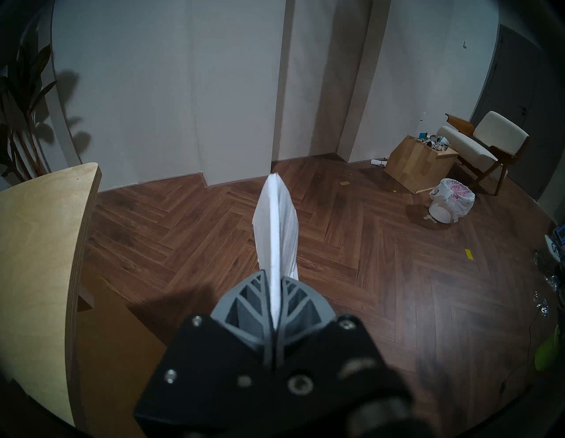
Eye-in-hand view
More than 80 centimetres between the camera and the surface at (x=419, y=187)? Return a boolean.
true
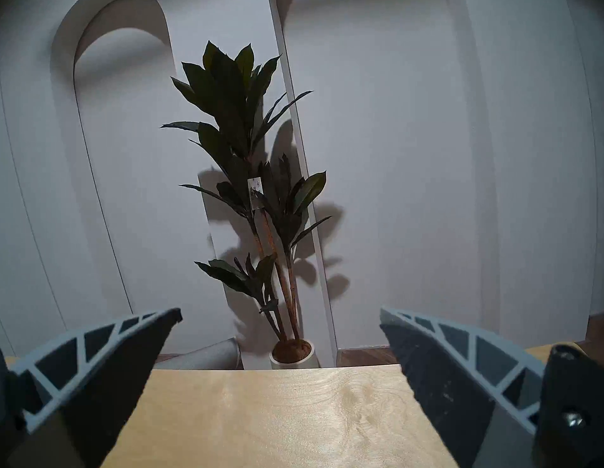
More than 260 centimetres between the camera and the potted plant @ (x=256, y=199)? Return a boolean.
false
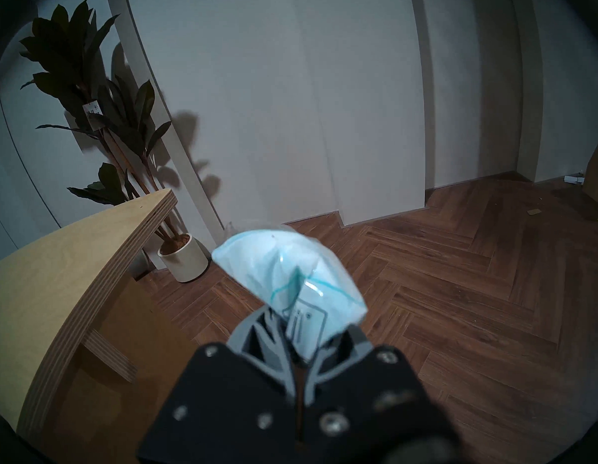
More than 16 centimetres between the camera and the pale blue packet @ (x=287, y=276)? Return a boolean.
false
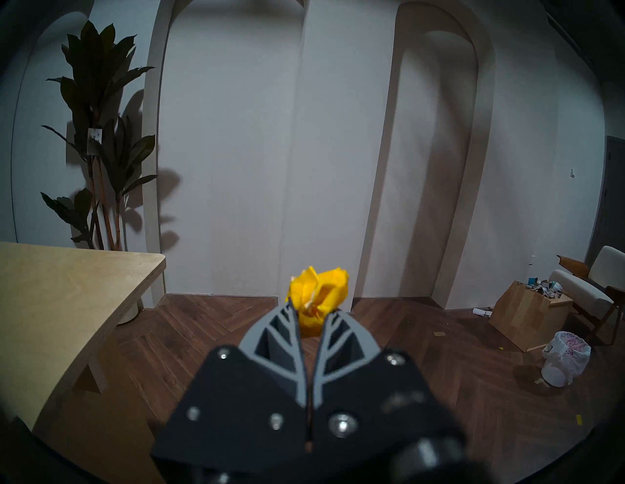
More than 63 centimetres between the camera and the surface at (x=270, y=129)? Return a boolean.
true
